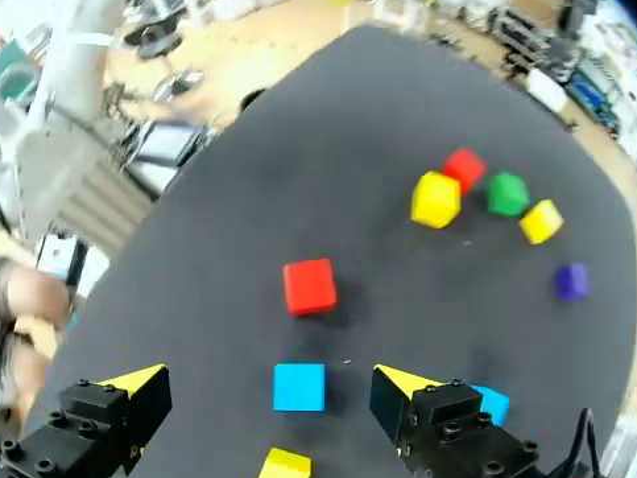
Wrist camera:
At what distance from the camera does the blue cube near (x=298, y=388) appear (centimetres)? I'd estimate 16.0 cm.
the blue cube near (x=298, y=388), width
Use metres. Somewhere near 0.031 m.
